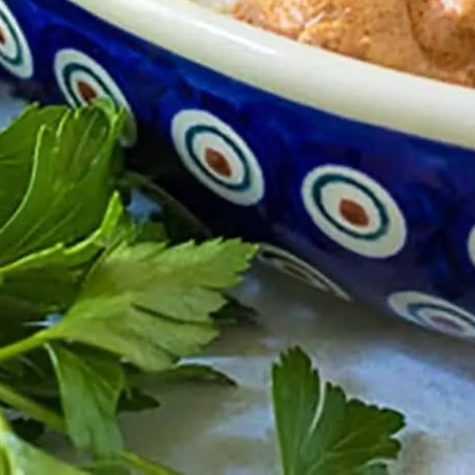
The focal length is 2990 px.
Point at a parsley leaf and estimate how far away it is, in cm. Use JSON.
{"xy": [156, 300], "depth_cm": 41.4}
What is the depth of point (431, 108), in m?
0.40
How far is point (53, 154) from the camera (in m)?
0.42
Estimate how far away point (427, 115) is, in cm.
40.1
